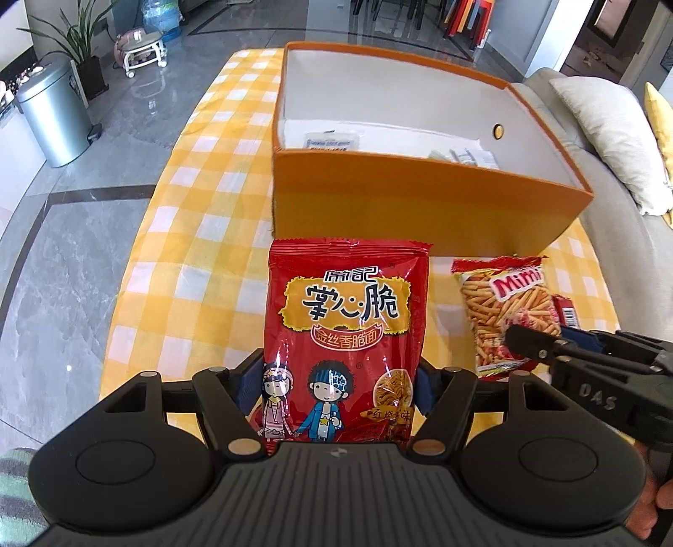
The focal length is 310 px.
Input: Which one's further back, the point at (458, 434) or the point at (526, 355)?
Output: The point at (526, 355).
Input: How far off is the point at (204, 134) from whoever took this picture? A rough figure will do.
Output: About 34 cm.
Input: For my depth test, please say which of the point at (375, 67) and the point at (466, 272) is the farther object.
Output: The point at (375, 67).
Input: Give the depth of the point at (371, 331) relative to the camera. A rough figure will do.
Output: About 13 cm.
